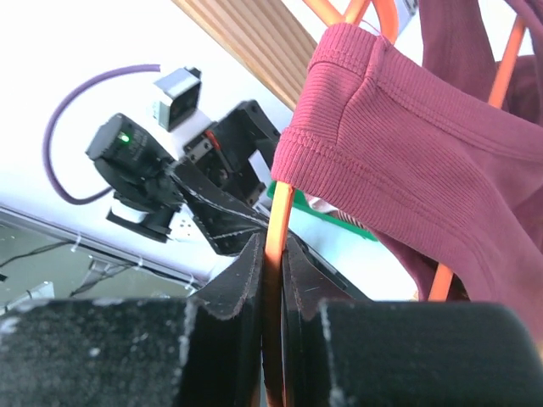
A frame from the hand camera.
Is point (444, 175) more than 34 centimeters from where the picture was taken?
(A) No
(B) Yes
A
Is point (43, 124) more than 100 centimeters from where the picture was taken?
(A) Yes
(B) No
B
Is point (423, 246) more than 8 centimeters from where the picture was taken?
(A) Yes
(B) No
A
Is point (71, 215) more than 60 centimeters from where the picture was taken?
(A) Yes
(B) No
A
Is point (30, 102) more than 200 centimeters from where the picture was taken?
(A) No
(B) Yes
A
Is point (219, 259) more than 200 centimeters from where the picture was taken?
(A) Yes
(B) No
B
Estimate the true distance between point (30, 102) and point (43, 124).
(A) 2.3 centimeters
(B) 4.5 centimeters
B
